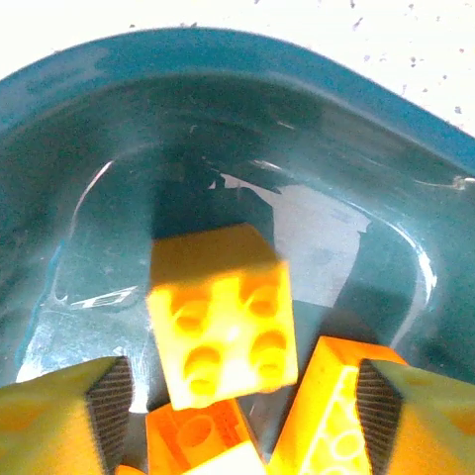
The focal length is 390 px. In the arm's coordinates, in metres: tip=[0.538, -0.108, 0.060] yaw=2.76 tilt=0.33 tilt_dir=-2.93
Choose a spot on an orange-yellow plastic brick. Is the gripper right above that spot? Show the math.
Orange-yellow plastic brick: at (220, 297)
Going straight down, the gripper lands at: (243, 378)
Gap right in the picture ~ -0.005 m
Gap up in the picture ~ 0.022 m
Picture right, in the arm's axes = (cos(yaw), sin(yaw)) = (cos(2.76), sin(2.76)) = (-0.928, 0.372)
Picture up, in the arm's axes = (-sin(yaw), cos(yaw)) = (-0.372, -0.928)
Move = gap right * picture right + gap up * picture up = -0.005 * (-0.928, 0.372) + 0.022 * (-0.372, -0.928) = (-0.004, -0.022) m
New position = tip + move = (0.538, -0.108) + (-0.004, -0.022) = (0.534, -0.130) m
Distance to move = sqrt((-0.004)**2 + (-0.022)**2) = 0.022 m
Lined up (within 0.02 m)? 0.022 >= 0.02, so no
